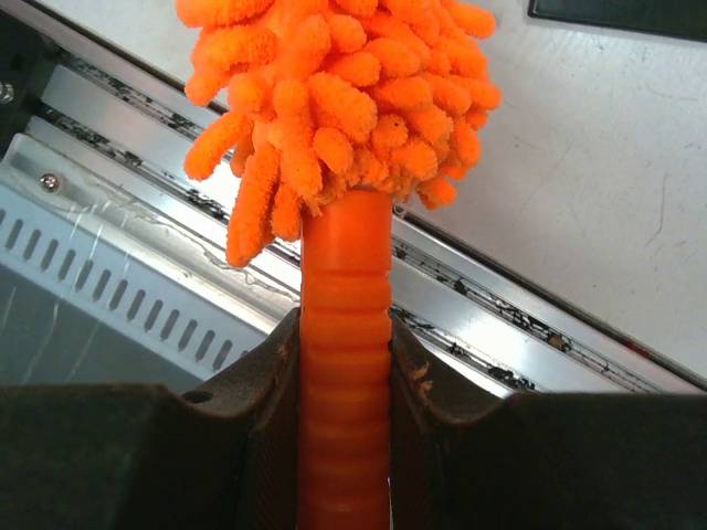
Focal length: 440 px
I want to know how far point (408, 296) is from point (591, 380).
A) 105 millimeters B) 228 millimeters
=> A
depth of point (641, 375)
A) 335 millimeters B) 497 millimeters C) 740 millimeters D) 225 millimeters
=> D
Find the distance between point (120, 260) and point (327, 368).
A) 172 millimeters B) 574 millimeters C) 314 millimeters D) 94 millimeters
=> A
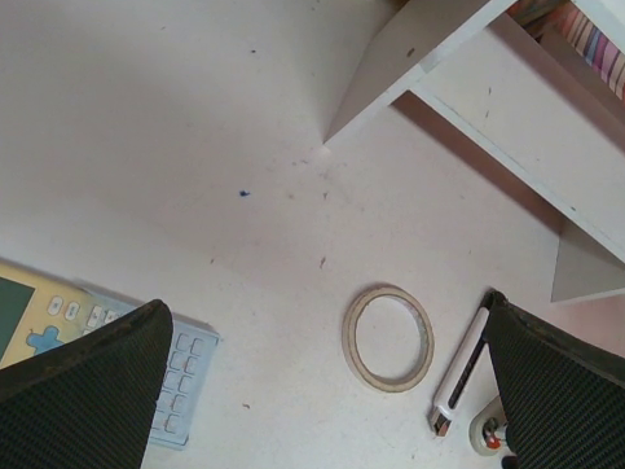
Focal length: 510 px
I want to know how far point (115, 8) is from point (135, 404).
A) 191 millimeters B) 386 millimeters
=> B
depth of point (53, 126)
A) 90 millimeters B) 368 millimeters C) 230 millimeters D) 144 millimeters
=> B
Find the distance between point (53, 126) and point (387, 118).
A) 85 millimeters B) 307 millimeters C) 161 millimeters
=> B
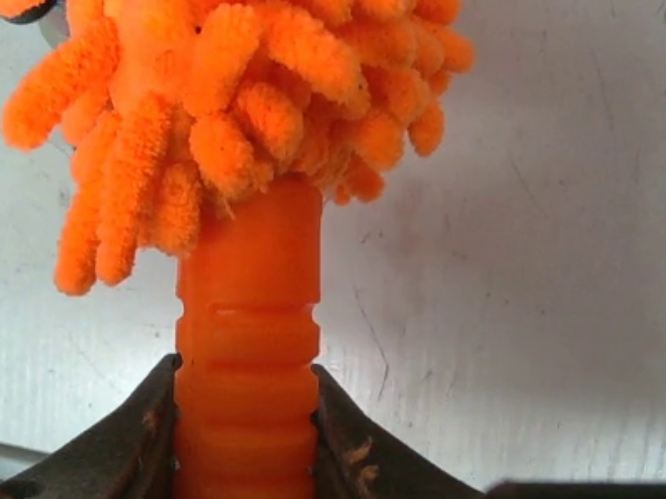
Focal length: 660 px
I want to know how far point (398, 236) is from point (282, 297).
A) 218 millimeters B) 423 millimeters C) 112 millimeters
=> C
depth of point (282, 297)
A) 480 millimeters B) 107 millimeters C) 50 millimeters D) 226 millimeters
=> B
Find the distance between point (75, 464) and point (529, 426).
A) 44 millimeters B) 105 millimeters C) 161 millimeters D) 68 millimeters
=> C
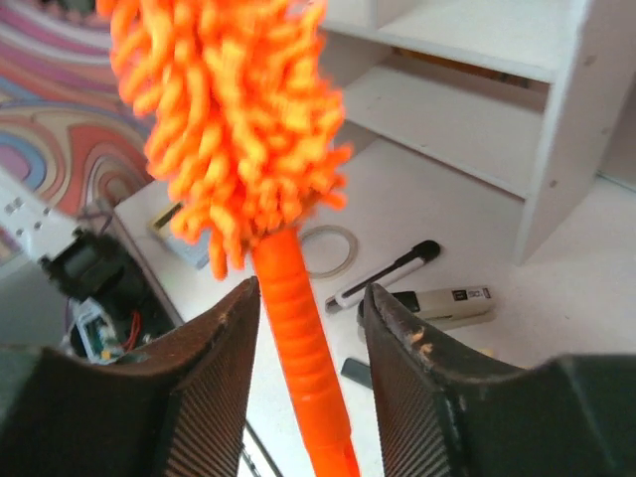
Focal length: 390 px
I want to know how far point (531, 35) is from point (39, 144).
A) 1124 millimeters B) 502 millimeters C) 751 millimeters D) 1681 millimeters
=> C
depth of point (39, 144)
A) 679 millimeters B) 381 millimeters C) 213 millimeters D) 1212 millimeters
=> A
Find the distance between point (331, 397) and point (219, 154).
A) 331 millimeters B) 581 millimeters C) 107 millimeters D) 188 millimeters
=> C
